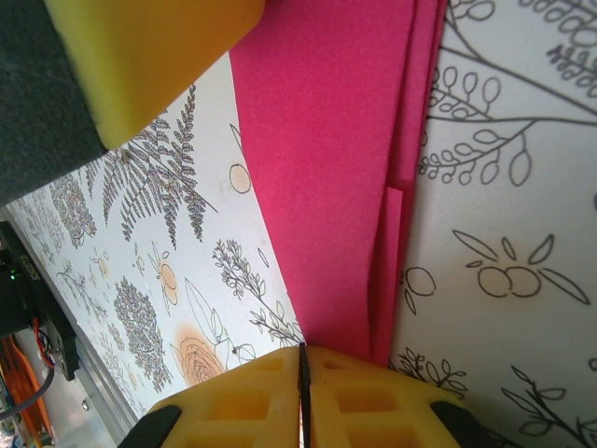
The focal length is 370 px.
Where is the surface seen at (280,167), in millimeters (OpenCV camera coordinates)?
(-5, -12, 79)

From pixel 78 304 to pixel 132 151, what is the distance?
186 mm

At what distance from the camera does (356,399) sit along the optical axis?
0.071m

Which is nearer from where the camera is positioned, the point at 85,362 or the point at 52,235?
the point at 52,235

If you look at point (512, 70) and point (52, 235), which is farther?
point (52, 235)

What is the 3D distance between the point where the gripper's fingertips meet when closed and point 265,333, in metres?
0.018

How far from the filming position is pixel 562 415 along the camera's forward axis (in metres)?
0.056

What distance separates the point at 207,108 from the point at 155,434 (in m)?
0.076

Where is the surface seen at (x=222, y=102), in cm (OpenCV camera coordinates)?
(-2.0, -3.1, 9.2)

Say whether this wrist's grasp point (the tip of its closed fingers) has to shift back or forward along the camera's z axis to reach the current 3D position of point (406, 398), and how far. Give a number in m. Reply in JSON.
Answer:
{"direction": "back", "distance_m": 0.029}

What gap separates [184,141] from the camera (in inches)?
4.29

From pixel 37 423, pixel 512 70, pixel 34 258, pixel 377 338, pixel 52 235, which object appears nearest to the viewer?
pixel 512 70

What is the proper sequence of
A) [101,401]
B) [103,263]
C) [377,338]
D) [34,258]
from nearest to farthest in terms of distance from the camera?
[377,338], [103,263], [101,401], [34,258]

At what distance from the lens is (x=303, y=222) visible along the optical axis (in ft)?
0.256

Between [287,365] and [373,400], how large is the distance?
1.9cm

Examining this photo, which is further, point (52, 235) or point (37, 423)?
point (37, 423)

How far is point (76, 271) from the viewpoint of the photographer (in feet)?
0.804

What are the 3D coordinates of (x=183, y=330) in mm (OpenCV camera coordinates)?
(-47, 43, 146)

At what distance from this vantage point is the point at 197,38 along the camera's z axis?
0.185 feet

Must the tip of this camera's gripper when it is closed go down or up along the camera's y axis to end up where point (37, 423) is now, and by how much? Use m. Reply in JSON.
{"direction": "down", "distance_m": 0.364}

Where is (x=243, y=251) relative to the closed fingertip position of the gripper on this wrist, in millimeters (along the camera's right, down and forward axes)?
(-17, -28, 9)

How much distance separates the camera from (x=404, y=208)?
6.4cm

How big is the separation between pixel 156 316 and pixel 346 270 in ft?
0.392

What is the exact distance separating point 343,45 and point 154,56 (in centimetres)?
3.0

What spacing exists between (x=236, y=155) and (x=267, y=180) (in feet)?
0.053

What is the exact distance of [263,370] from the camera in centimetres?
7.7

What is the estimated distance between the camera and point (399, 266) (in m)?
0.068
